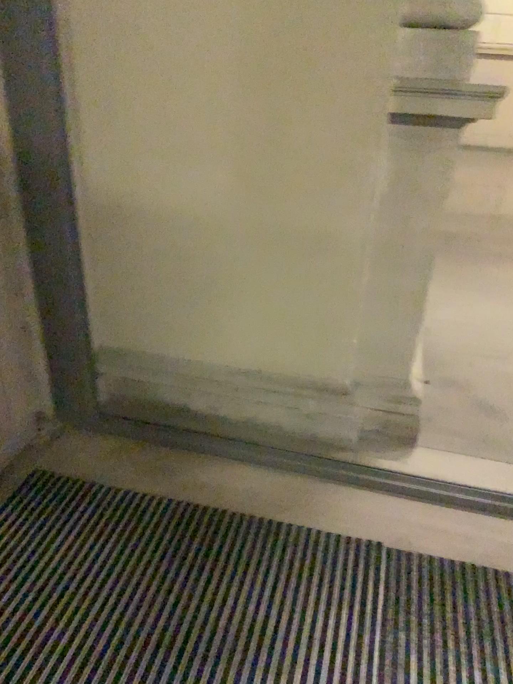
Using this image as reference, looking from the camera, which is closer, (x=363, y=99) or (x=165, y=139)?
(x=363, y=99)

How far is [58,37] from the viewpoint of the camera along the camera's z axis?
69.2 inches

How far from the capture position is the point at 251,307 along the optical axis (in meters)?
2.16

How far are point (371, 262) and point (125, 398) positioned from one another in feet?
3.84

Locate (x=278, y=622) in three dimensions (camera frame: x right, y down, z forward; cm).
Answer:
(6, 79, 156)

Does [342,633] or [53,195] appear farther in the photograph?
[53,195]

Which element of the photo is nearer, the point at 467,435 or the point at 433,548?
the point at 433,548

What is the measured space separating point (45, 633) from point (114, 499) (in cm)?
50

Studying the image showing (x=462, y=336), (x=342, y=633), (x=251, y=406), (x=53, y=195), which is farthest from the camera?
(x=462, y=336)

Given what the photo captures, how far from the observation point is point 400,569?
1731mm

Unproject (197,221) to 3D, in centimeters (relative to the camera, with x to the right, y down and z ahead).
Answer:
(-21, -41, 205)

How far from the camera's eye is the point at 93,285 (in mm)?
2285

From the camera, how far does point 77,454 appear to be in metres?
2.14

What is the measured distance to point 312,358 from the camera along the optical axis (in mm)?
2191

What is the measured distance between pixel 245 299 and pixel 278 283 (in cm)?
15

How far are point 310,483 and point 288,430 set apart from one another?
29 cm

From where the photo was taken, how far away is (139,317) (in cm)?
231

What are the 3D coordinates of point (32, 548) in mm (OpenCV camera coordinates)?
(-692, 660, 1754)

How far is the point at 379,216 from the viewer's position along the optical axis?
6.43ft

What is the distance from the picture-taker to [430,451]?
225 cm

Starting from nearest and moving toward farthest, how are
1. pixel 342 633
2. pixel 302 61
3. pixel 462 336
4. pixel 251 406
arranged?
pixel 342 633 → pixel 302 61 → pixel 251 406 → pixel 462 336

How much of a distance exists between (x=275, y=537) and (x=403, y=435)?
0.74 m

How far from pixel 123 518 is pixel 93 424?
21.3 inches
